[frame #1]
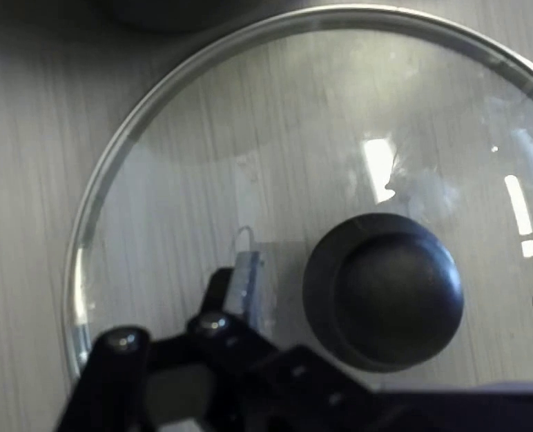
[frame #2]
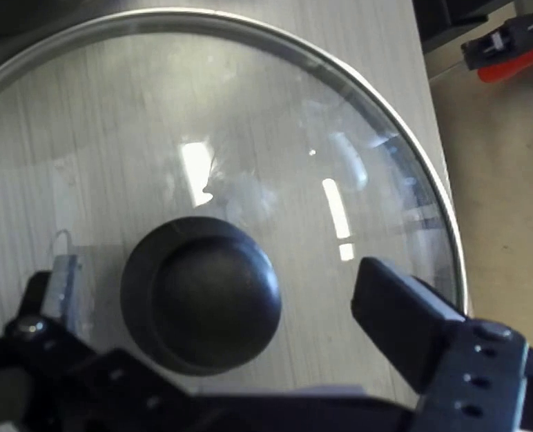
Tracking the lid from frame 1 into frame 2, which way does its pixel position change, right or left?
left
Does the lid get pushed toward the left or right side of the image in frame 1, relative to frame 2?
right
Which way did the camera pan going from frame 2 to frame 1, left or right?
left
